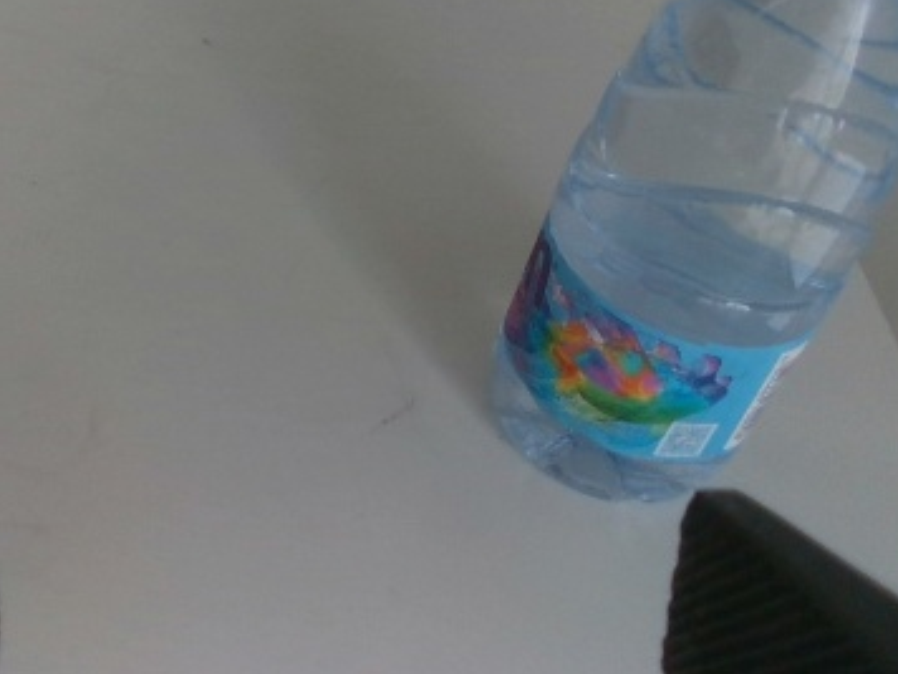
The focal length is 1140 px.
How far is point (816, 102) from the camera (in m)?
0.217
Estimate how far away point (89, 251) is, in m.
0.324
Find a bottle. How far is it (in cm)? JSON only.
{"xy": [737, 155], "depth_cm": 22.6}
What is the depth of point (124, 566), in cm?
25.2
